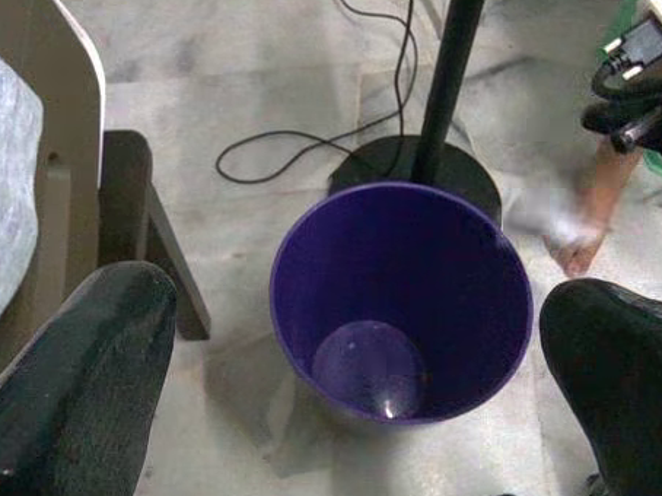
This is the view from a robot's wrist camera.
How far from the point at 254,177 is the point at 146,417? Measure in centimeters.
The distance is about 95.1 cm.
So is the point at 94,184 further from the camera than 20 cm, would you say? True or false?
True.
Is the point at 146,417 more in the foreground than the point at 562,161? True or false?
True.
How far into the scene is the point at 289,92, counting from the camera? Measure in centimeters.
Roughly 111.4 cm from the viewpoint.
